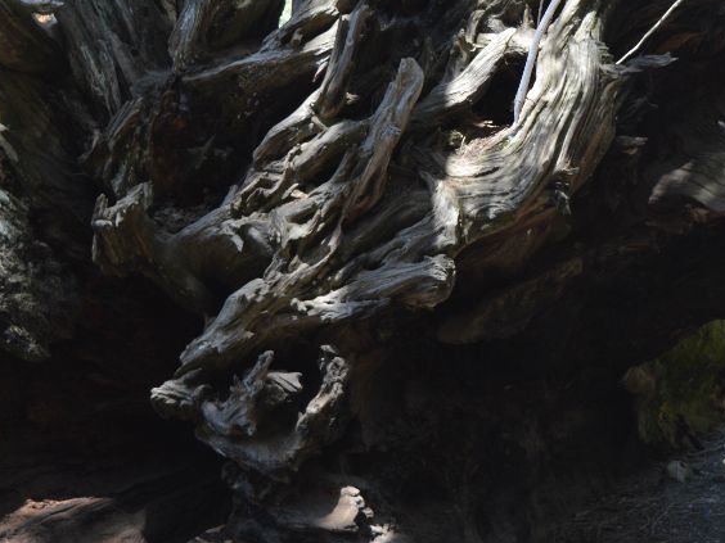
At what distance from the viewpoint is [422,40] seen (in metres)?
6.99

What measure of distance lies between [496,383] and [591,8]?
8.22 feet

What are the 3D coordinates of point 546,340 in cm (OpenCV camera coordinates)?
(114, 43, 781)

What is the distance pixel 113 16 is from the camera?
7364 millimetres

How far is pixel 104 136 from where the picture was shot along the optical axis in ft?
23.0

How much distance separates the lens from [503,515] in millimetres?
7919

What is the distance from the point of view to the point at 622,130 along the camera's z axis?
709 cm

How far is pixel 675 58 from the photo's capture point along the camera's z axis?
6.63 metres

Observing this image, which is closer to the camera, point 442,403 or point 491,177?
point 491,177

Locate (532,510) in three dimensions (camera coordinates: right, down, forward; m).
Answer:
(1.11, 1.55, 8.25)

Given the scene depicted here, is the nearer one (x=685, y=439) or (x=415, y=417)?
(x=415, y=417)

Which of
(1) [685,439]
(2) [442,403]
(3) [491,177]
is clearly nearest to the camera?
(3) [491,177]

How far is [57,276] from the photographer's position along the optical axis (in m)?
7.44

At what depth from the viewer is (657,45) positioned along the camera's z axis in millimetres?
6932

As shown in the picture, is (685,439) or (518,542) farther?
(685,439)

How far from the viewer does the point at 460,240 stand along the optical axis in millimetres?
6242

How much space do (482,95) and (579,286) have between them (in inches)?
63.6

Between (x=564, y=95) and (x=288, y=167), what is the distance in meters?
1.48

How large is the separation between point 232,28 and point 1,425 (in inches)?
116

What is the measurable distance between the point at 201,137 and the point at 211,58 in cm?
44

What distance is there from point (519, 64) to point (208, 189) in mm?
1890

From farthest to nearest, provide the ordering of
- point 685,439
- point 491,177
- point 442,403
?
point 685,439 → point 442,403 → point 491,177

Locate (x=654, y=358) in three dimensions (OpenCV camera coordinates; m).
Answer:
(2.17, 0.65, 9.32)
